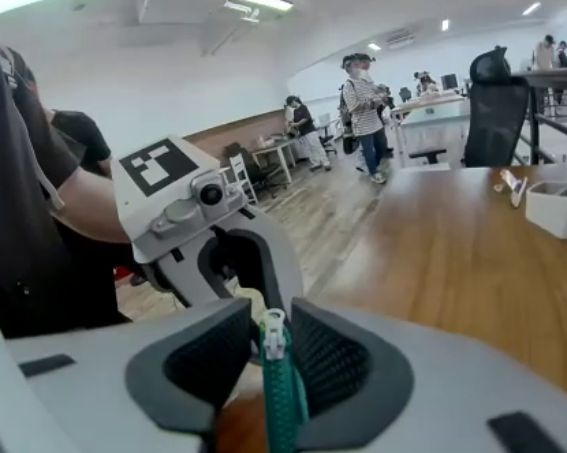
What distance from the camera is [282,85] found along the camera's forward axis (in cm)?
381.7

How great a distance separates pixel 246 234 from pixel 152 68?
3482mm

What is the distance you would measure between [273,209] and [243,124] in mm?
1805

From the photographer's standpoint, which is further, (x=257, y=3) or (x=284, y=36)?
(x=284, y=36)

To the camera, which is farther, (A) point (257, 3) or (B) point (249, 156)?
(B) point (249, 156)

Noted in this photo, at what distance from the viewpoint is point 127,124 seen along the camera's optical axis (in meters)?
2.09

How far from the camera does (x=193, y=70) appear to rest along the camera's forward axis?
2.51m

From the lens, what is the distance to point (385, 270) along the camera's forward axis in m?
0.37

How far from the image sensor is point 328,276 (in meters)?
1.50

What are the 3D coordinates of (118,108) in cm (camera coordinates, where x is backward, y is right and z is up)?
(-194.3, -219.2, 149.7)

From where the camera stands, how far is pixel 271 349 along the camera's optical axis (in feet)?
0.33

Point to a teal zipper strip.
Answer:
(279, 416)

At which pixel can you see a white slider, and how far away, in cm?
(271, 332), 10.5 cm

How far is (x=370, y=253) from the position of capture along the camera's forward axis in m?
0.42

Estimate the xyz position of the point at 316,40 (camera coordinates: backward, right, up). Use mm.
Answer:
(-2929, 689, 3486)

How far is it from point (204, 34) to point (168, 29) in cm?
66.8

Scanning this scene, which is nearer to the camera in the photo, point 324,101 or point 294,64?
point 294,64

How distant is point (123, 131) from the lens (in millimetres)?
2081

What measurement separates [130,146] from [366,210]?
3.06 meters
